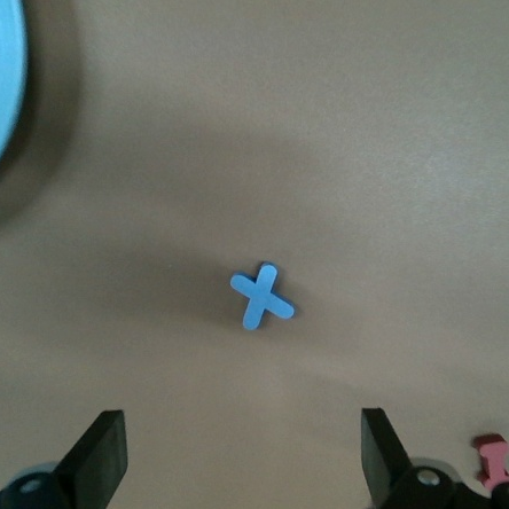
> What two moves in the plane normal to the approach direction would put the TCP in line with the blue cross in centimetres?
0.7 to the right / 2.8 up
> How far does the hand have to reach forward to get level with the blue cross in centimetres? Leave out the unit.
8.3
